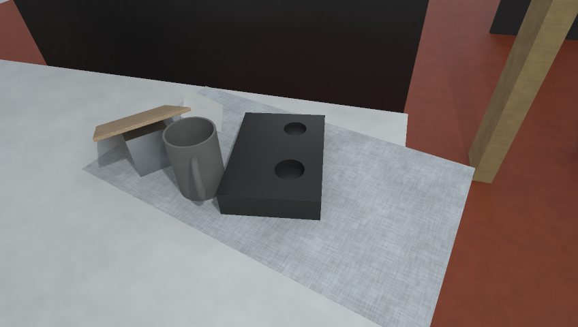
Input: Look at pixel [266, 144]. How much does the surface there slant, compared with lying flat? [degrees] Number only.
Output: 0
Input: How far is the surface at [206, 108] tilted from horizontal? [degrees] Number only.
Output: 33
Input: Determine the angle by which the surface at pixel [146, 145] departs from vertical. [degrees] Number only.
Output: 0
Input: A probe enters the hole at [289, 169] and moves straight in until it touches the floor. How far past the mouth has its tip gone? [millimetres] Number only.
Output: 17
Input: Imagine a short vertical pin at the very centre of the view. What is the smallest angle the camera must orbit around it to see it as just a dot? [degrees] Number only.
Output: 48
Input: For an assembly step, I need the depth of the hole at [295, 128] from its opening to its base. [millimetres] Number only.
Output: 11
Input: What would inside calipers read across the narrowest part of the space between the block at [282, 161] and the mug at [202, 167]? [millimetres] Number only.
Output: 6
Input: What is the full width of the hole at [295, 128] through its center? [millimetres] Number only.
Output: 39
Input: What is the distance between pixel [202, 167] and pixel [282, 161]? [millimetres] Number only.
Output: 122
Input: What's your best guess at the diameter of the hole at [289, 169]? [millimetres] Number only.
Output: 46
